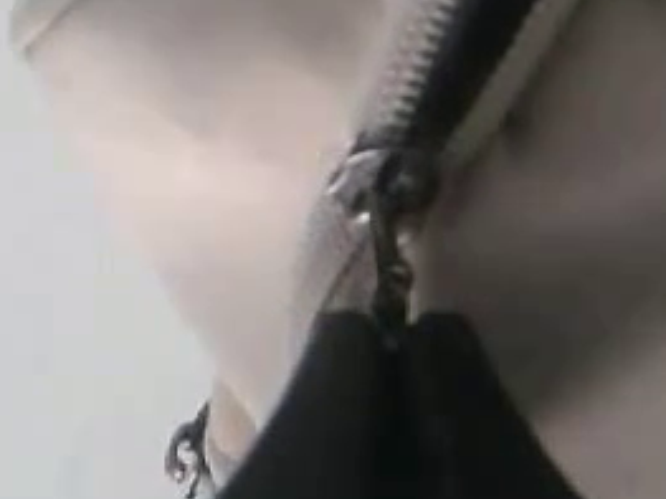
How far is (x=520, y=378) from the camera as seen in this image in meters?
0.164

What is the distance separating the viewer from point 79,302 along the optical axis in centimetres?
41.6

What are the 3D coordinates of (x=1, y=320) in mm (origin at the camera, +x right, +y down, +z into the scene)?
(-111, 23, 432)

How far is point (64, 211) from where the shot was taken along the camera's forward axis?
41.4 cm

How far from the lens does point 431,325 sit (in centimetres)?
11.4

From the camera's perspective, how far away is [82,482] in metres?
0.425

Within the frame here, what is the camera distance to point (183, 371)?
401 millimetres

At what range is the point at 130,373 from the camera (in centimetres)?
41.1

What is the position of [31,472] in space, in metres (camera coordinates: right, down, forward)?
(-0.100, 0.072, 0.434)

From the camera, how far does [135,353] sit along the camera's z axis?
0.408 m

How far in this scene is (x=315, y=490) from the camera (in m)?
0.088
